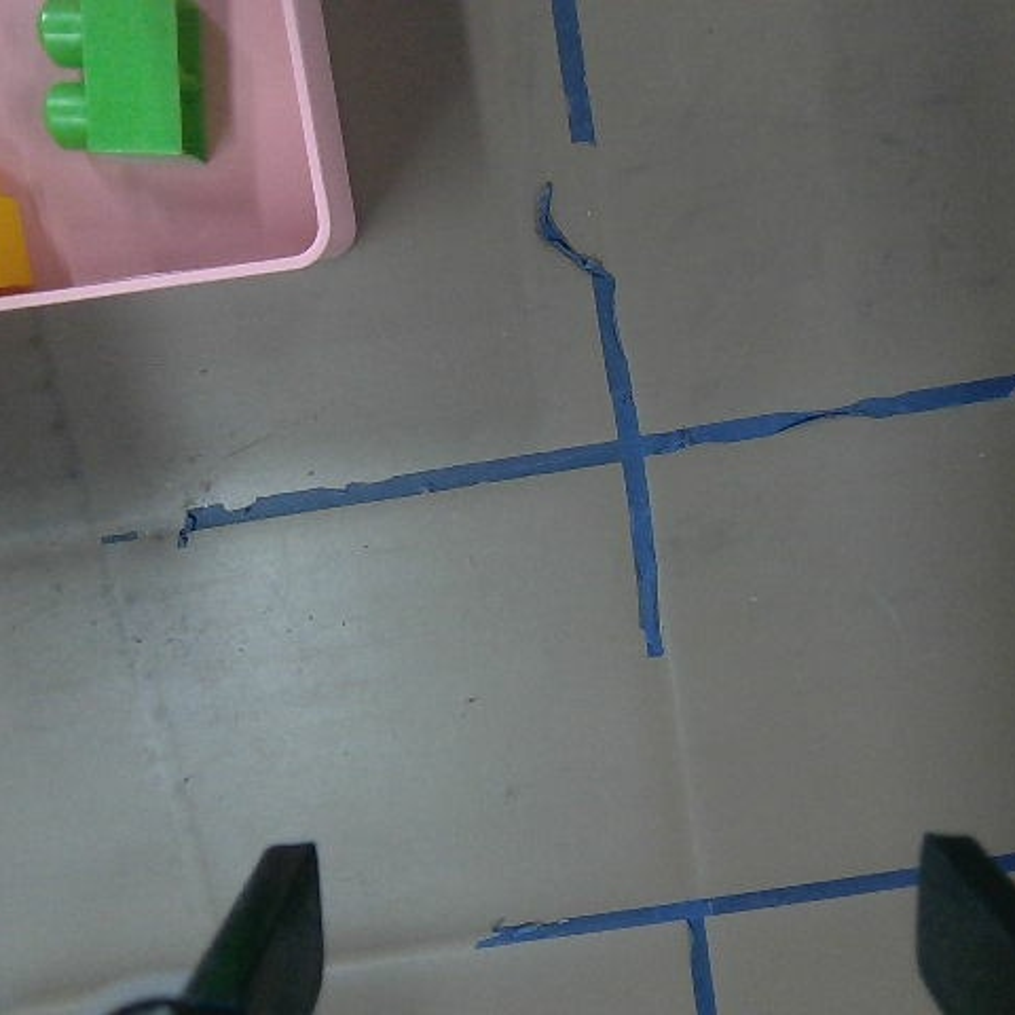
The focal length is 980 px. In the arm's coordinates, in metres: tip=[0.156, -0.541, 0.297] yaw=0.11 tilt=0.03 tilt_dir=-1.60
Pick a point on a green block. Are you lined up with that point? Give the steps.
Green block: pixel (125, 72)
Spot straight below the gripper: (571, 537)
Gap right in the picture ≈ -0.172 m
Gap up in the picture ≈ 0.199 m
Picture right, in the arm's axes = (cos(yaw), sin(yaw)) = (cos(0.11), sin(0.11)) = (0.994, 0.110)
Picture up, in the arm's axes = (-sin(yaw), cos(yaw)) = (-0.110, 0.994)
Move = gap right · picture right + gap up · picture up = -0.172 · (0.994, 0.110) + 0.199 · (-0.110, 0.994) = (-0.193, 0.179) m
Target = tip + move = (0.156, -0.541) + (-0.193, 0.179) = (-0.037, -0.362) m
Distance to move = √((-0.193)² + 0.179²) = 0.263 m
Lined up (within 0.02 m)? 0.263 ≥ 0.02, so no
